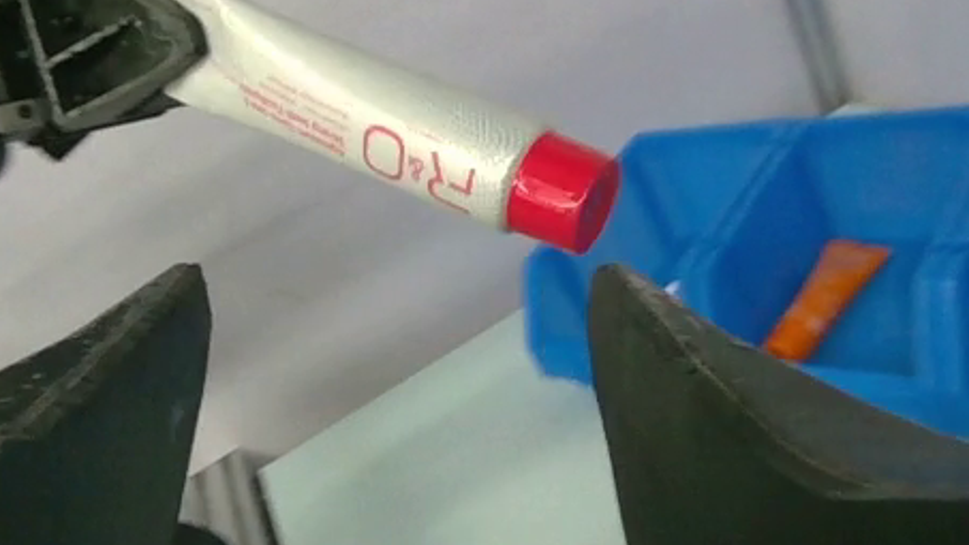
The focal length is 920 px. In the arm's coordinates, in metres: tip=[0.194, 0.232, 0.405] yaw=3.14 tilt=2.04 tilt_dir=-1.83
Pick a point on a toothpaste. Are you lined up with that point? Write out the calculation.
Toothpaste: pixel (373, 133)
Going straight down, the gripper lands: below the picture
Error right in the picture ≈ -0.009 m
Error up in the picture ≈ 0.098 m
Picture right, in the arm's axes = (cos(yaw), sin(yaw)) = (cos(3.14), sin(3.14)) = (-1.000, 0.002)
Picture up, in the arm's axes = (-sin(yaw), cos(yaw)) = (-0.002, -1.000)
Move = error right × picture right + error up × picture up = -0.009 × (-1.000, 0.002) + 0.098 × (-0.002, -1.000) = (0.009, -0.098) m
New position = tip + move = (0.194, 0.232) + (0.009, -0.098) = (0.203, 0.134) m
Length of the move = √(0.009² + (-0.098)²) = 0.098 m
Lined up (within 0.02 m)? 0.098 ≥ 0.02, so no
